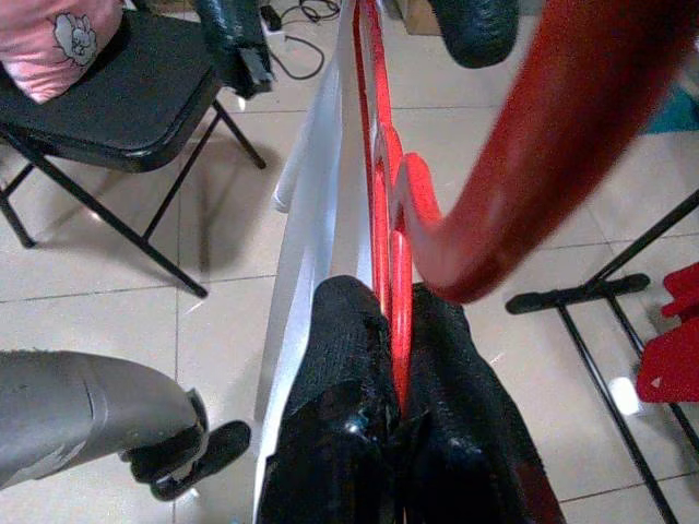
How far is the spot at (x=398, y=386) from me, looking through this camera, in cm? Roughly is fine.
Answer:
7 cm.
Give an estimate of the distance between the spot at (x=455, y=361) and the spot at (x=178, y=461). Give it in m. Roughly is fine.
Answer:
0.52 m.
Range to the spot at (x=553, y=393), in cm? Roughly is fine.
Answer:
91 cm.
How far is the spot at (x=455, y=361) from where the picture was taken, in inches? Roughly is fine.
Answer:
3 in.
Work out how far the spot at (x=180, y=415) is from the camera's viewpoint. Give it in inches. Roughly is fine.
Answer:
19 in.
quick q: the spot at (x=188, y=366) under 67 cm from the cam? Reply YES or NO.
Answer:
NO.
